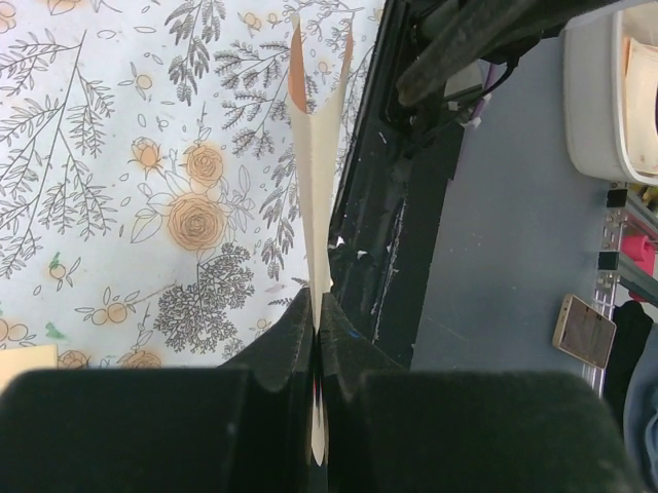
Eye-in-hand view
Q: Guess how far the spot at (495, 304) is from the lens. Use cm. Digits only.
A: 48.1
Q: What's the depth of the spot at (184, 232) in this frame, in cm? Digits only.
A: 27.8
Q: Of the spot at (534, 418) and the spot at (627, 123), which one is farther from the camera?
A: spot at (627, 123)
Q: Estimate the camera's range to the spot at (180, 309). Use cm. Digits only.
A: 27.6
